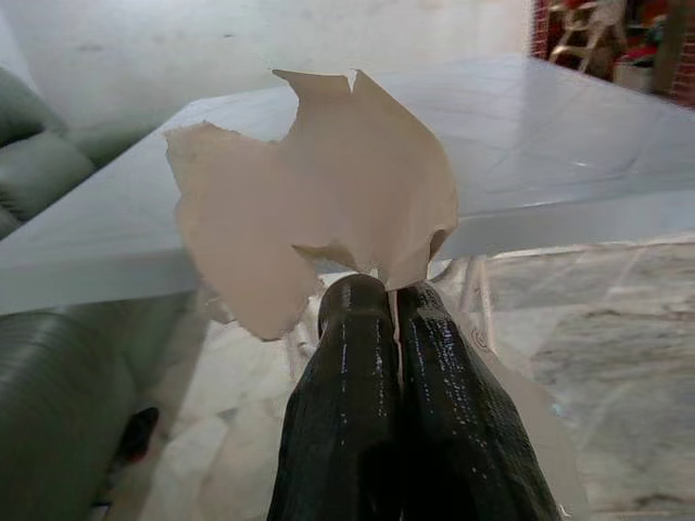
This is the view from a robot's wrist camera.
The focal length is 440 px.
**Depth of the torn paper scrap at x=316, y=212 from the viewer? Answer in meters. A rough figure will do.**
About 0.12 m.

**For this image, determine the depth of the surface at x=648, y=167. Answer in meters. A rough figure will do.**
Looks like 0.37 m.

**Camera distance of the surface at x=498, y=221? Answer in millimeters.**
It's about 342 mm away.

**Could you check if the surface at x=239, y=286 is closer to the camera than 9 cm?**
no

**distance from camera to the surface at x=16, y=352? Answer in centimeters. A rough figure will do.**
About 82 cm.

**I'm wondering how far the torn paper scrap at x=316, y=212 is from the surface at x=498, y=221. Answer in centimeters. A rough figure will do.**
About 26 cm apart.

